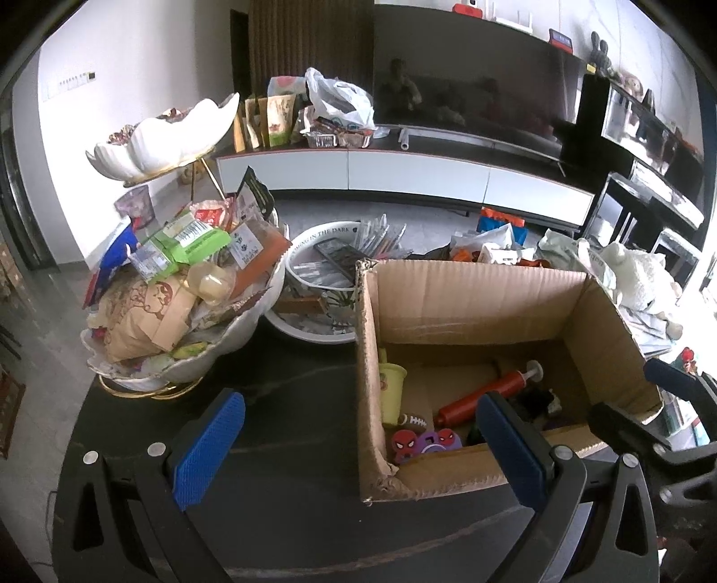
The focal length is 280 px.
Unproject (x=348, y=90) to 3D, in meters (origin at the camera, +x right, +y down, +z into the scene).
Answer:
(-0.050, -0.997, 0.953)

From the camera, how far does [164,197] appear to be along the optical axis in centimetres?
182.8

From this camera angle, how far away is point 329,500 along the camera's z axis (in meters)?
0.212

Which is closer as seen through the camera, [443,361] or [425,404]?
[425,404]

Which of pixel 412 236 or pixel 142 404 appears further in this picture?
pixel 412 236

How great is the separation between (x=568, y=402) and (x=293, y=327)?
1.088 feet

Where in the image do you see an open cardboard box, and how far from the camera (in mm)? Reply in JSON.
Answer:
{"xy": [470, 296], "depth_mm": 205}

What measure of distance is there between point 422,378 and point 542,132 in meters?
1.612

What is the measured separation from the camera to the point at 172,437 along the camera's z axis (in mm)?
239

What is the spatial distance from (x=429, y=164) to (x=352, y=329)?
1.047 m

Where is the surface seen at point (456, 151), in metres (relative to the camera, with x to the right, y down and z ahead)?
(0.466, -0.770, 1.105)

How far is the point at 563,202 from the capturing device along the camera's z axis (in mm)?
1048

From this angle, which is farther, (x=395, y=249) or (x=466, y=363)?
(x=395, y=249)

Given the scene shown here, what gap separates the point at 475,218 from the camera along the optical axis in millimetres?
1430

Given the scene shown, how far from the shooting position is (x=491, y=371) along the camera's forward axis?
0.954 ft

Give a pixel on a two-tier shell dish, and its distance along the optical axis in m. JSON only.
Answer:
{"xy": [233, 328], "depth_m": 0.196}

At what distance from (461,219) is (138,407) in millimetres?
1577

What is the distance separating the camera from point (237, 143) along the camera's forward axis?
1082mm

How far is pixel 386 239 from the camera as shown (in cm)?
35.1
